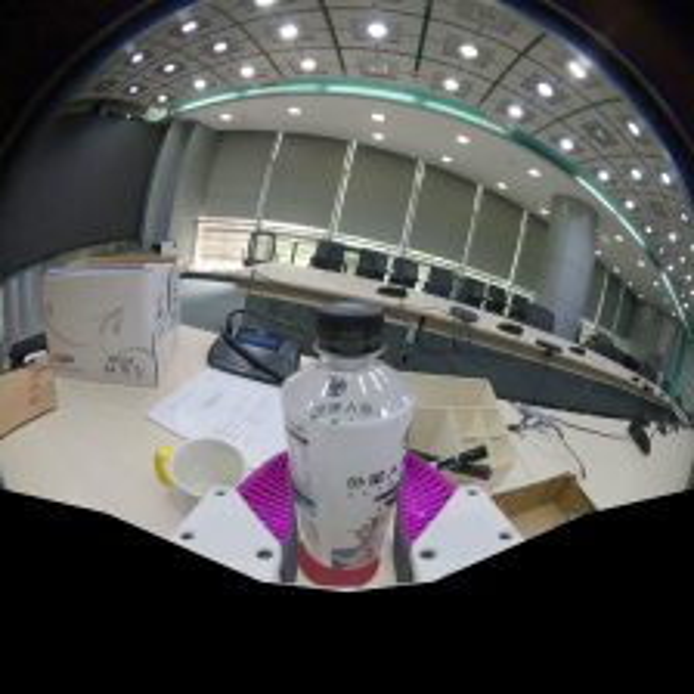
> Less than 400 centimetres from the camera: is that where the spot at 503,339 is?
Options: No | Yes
Yes
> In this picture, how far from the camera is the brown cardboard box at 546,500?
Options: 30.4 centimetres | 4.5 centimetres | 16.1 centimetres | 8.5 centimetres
30.4 centimetres
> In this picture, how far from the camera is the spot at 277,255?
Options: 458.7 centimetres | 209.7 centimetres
458.7 centimetres
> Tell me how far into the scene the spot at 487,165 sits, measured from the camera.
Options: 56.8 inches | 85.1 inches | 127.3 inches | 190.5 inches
127.3 inches
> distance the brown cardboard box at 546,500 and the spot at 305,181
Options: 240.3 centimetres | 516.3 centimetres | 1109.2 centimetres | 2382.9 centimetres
516.3 centimetres
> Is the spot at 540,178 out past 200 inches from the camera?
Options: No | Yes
No
